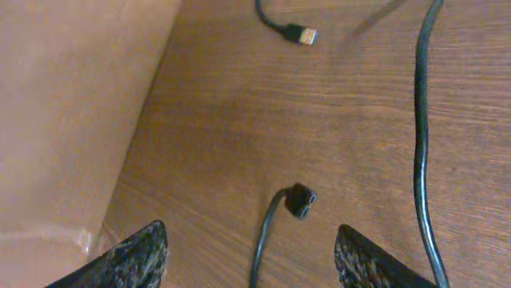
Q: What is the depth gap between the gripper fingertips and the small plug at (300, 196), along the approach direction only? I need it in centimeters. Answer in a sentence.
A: Only counting the approach direction, the small plug at (300, 196) is forward of the fingertip plane by 9.5 cm.
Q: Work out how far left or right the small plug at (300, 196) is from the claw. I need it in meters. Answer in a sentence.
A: Lining my fingers up with the small plug at (300, 196) takes a sideways move of 0.036 m right.
